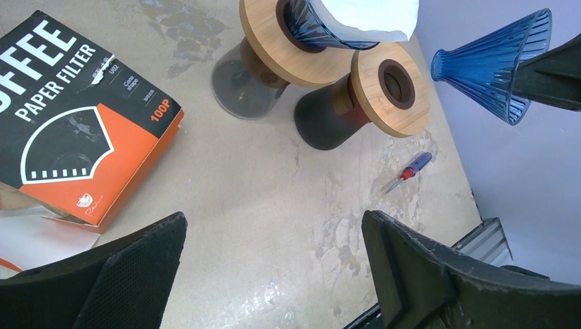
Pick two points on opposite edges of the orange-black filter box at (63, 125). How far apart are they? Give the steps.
True span ≈ 12.9 cm
Opposite edges: (22, 192), (109, 51)
Span in the image = √((109 - 22)² + (192 - 51)²) = 166 px
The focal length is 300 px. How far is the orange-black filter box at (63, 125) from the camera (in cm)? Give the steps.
Distance = focal length × true span / span in the image = 300 × 12.9 / 166 = 23.3 cm
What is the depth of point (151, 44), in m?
0.334
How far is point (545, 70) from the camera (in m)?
0.256
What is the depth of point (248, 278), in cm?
33.3
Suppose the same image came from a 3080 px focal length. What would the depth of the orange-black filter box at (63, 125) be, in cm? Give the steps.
Distance = focal length × true span / span in the image = 3080 × 12.9 / 166 = 239.3 cm
